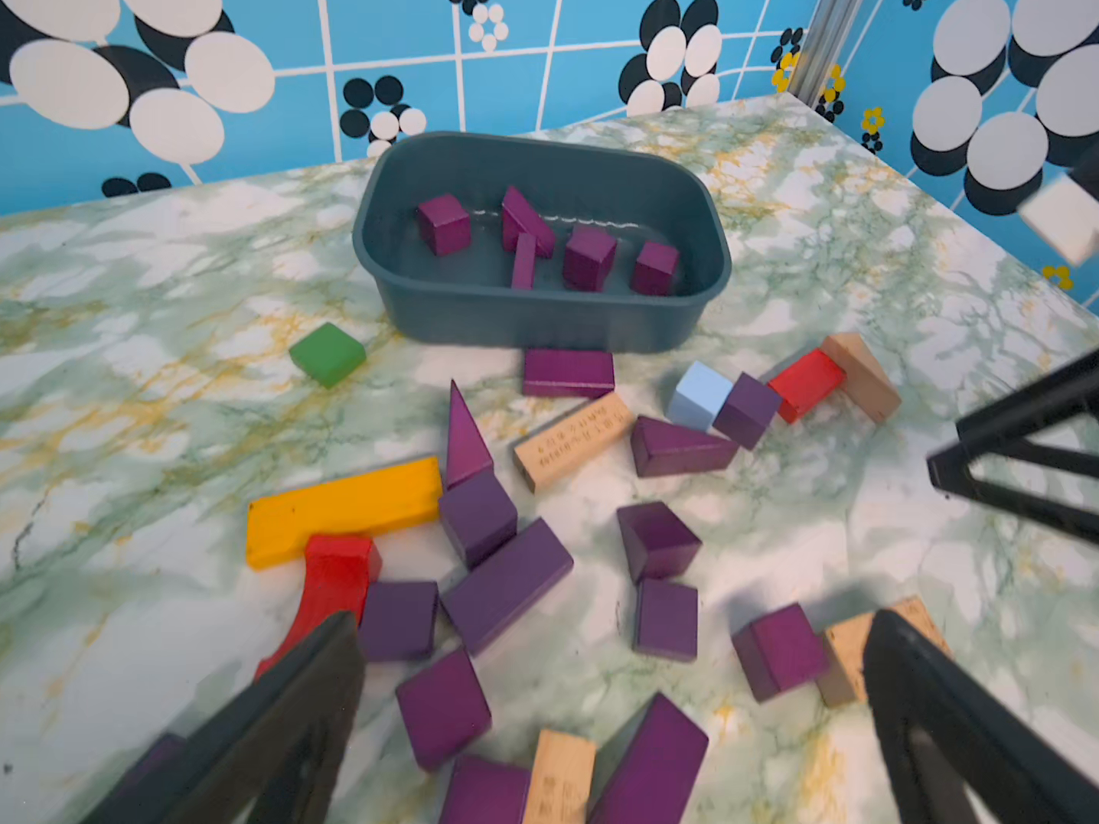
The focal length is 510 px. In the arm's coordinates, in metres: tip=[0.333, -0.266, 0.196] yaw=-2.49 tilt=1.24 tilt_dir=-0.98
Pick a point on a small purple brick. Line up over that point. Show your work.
Small purple brick: at (442, 701)
Going straight down, the gripper lands at: (539, 767)
Error right in the picture ≈ -0.042 m
Error up in the picture ≈ 0.018 m
Picture right, in the arm's axes = (cos(yaw), sin(yaw)) = (cos(-2.49), sin(-2.49)) = (-0.795, -0.606)
Picture up, in the arm's axes = (-sin(yaw), cos(yaw)) = (0.606, -0.795)
Move = error right * picture right + error up * picture up = -0.042 * (-0.795, -0.606) + 0.018 * (0.606, -0.795) = (0.044, 0.011) m
Target = tip + move = (0.333, -0.266) + (0.044, 0.011) = (0.377, -0.255) m
Distance to move = sqrt(0.044^2 + 0.011^2) = 0.045 m
Lined up before the move (within 0.02 m)? 0.045 >= 0.02, so no
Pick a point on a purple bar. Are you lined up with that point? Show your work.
Purple bar: at (559, 372)
Going straight down, the gripper lands at: (539, 767)
Error right in the picture ≈ -0.003 m
Error up in the picture ≈ 0.194 m
Picture right, in the arm's axes = (cos(yaw), sin(yaw)) = (cos(-2.49), sin(-2.49)) = (-0.795, -0.606)
Picture up, in the arm's axes = (-sin(yaw), cos(yaw)) = (0.606, -0.795)
Move = error right * picture right + error up * picture up = -0.003 * (-0.795, -0.606) + 0.194 * (0.606, -0.795) = (0.120, -0.152) m
Target = tip + move = (0.333, -0.266) + (0.120, -0.152) = (0.453, -0.418) m
Distance to move = sqrt(0.120^2 + (-0.152)^2) = 0.194 m
Lined up (within 0.02 m)? 0.194 >= 0.02, so no
